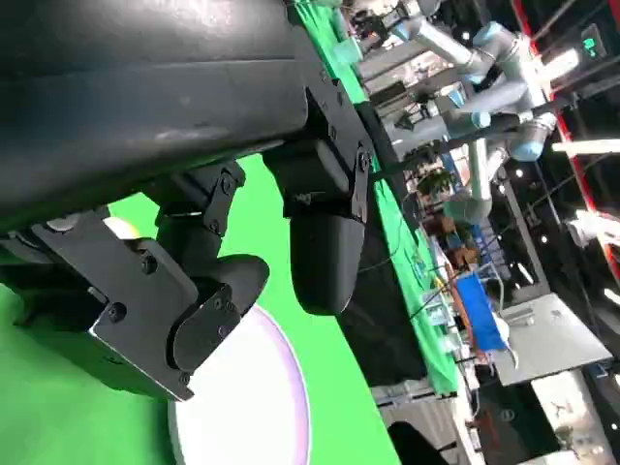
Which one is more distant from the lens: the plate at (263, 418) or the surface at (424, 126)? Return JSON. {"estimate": "surface at (424, 126)"}
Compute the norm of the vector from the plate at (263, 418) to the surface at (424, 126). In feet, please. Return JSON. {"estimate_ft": 4.8}
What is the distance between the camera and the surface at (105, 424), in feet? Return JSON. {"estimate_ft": 0.8}
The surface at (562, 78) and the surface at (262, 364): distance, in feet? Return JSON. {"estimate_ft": 20.1}
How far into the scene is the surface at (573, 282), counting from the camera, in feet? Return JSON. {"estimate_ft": 17.8}
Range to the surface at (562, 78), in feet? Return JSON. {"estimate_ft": 16.5}
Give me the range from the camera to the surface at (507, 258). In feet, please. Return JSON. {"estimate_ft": 18.7}
